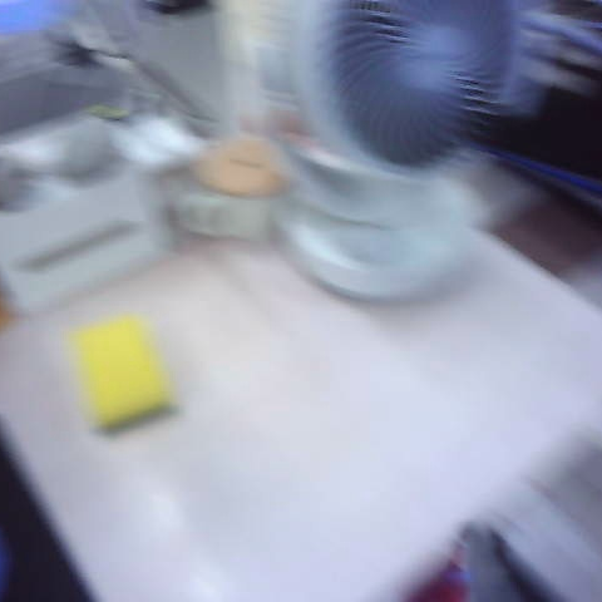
> Find the true width of the sponge. Use millimetres. A rough figure will do. Leave out the unit.
66
